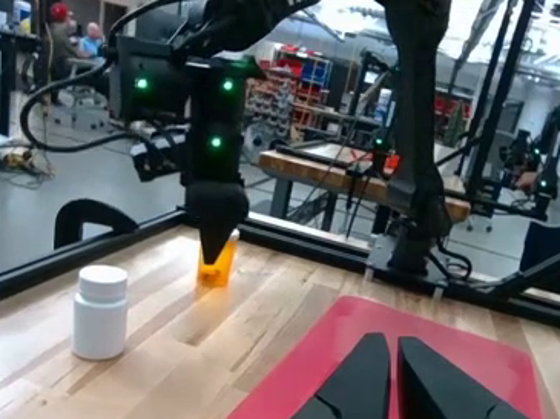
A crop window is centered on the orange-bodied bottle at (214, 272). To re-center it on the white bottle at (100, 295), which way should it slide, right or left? Left.
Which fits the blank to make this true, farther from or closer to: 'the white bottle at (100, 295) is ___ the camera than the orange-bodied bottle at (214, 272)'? Closer to.
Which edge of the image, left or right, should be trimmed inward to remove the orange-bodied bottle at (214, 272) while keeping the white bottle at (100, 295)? Right.
